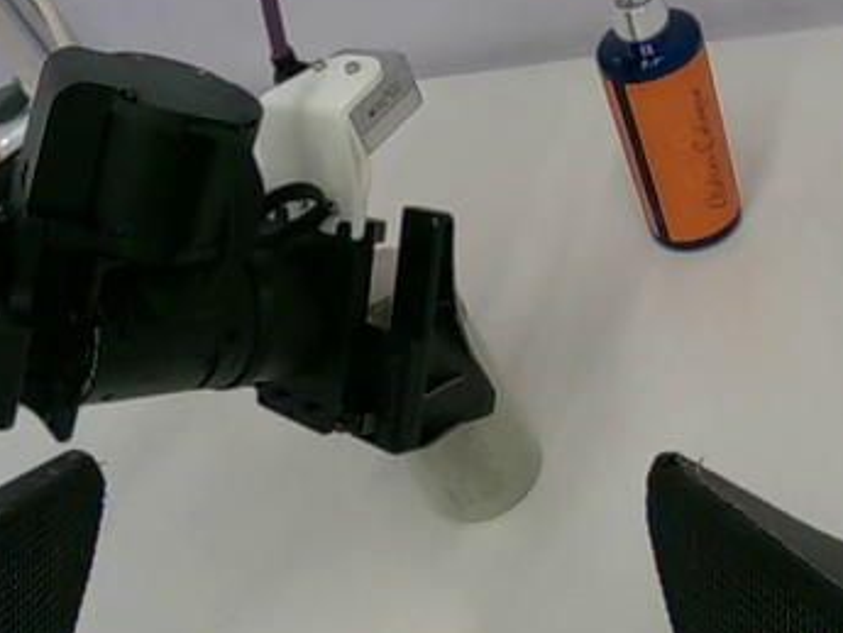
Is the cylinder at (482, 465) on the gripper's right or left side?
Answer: right
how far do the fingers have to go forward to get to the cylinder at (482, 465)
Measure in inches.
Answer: 7.3 inches
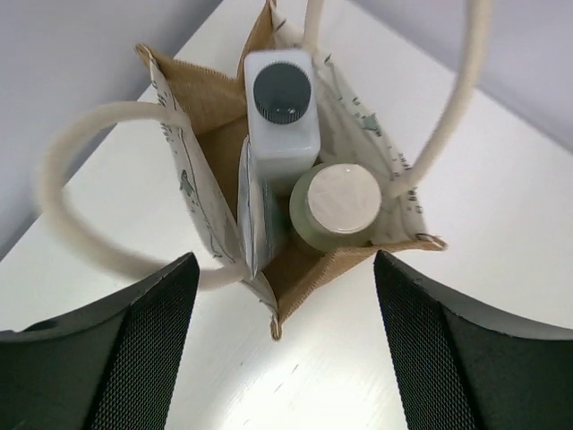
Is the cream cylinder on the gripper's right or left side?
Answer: right
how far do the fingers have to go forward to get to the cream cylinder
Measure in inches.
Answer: 2.9 inches
